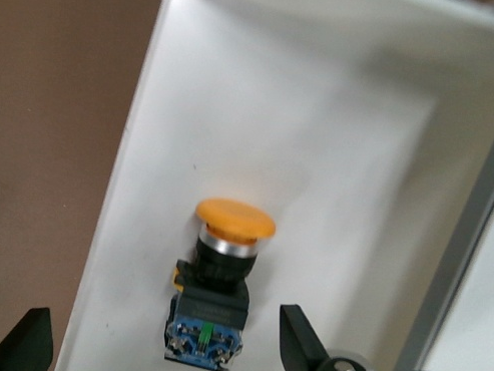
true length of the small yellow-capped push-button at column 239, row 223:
1.6 in
